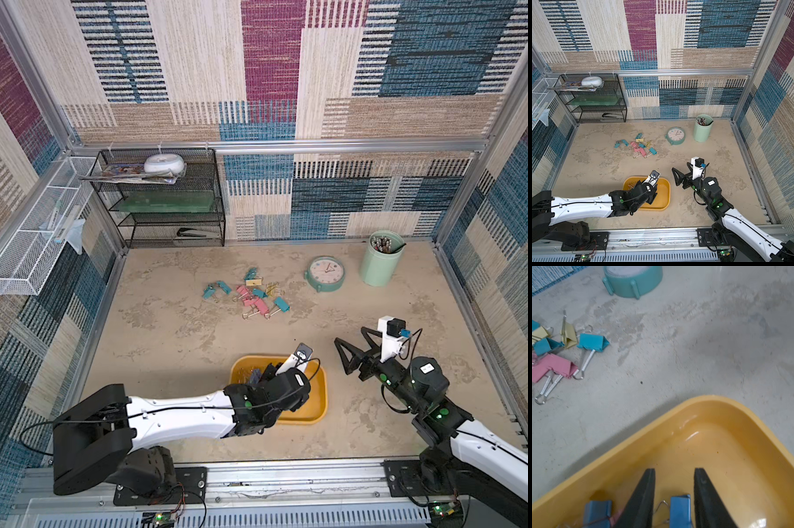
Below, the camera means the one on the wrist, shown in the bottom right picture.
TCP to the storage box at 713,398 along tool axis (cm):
6
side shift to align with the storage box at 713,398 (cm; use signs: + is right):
+3
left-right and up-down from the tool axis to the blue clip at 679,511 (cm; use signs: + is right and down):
[+0, +7]
